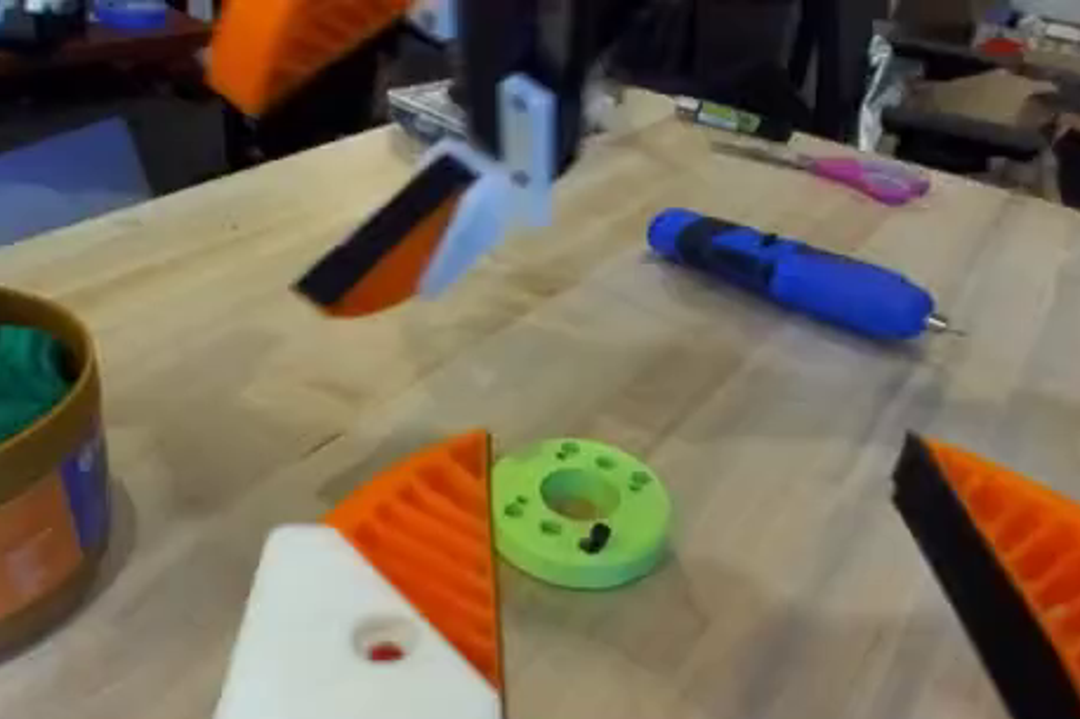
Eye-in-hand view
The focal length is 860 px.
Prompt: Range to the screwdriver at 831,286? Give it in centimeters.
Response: 57.6 centimeters

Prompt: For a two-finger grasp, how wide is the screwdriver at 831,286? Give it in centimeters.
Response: 4.1 centimeters

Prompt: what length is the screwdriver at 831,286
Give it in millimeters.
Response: 225 millimeters

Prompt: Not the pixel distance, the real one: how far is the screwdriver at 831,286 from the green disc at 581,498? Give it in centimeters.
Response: 26.9 centimeters

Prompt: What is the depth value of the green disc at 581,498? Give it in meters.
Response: 0.426 meters

